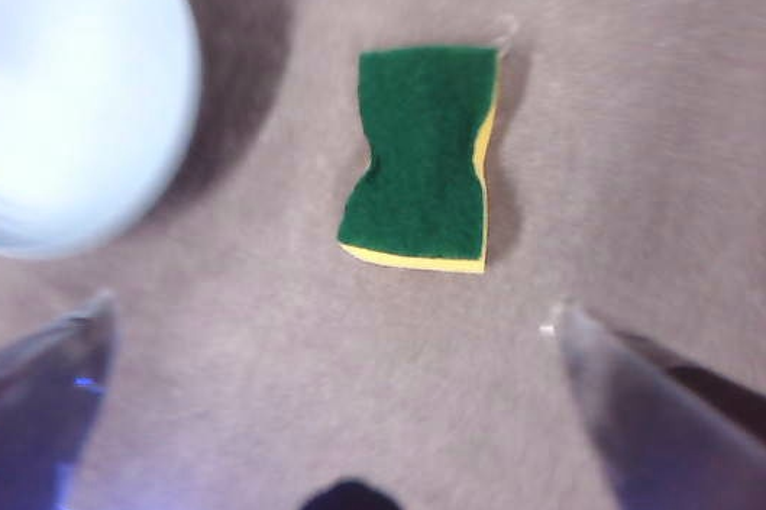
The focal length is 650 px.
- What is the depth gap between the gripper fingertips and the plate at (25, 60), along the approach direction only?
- 12.3 inches.
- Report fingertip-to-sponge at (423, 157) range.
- 6.8 inches.
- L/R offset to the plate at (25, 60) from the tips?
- 8.0 inches left.
